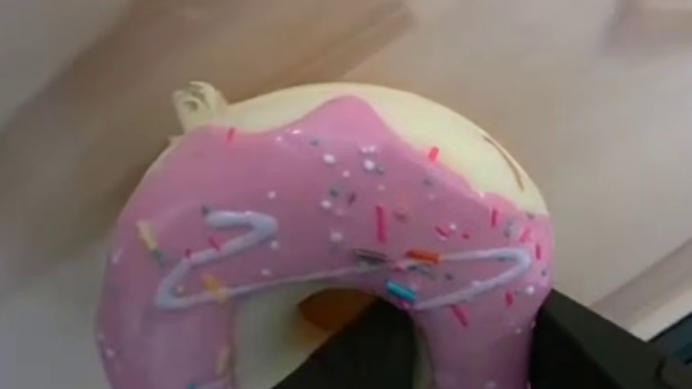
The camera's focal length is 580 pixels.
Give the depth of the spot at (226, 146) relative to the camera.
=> 3 inches
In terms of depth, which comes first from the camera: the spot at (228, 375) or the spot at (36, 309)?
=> The spot at (228, 375)
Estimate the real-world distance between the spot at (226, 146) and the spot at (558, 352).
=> 2 inches
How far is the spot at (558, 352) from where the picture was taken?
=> 3 inches
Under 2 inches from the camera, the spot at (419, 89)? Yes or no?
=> No
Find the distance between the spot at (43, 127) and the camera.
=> 4 inches
